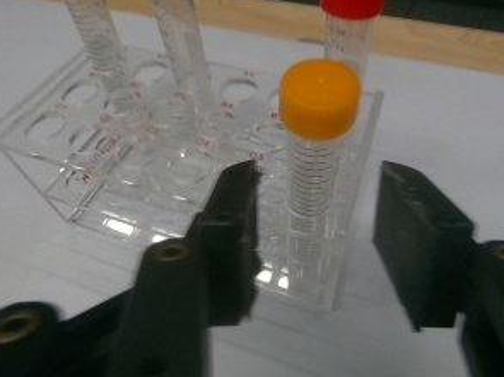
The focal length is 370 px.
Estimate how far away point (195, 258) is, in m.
0.069
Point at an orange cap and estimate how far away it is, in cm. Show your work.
Location: (320, 82)
Opposite edges: (319, 60), (319, 139)
Span in pixels = 139 − 60 = 79 px
Actual span ≈ 2.1 cm
Depth = focal length × actual span / span in pixels = 370 × 2.1 / 79 = 9.8 cm
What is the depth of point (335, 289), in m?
0.180
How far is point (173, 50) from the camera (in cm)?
16.1
